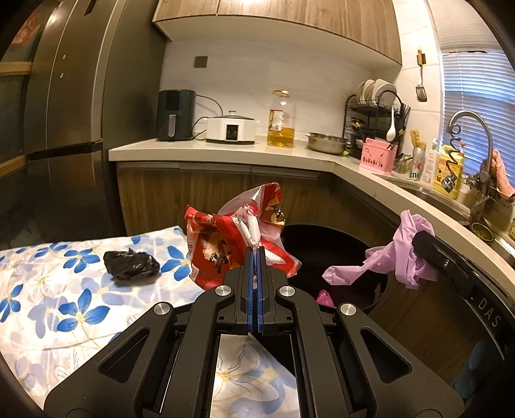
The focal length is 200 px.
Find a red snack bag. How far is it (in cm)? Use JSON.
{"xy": [219, 238], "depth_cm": 13.9}
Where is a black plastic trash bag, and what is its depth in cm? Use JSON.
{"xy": [124, 264], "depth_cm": 25.4}
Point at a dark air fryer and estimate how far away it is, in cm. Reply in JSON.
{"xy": [176, 105], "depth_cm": 91.4}
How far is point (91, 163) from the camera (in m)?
0.564
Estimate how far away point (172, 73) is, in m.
1.015
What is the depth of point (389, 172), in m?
0.693
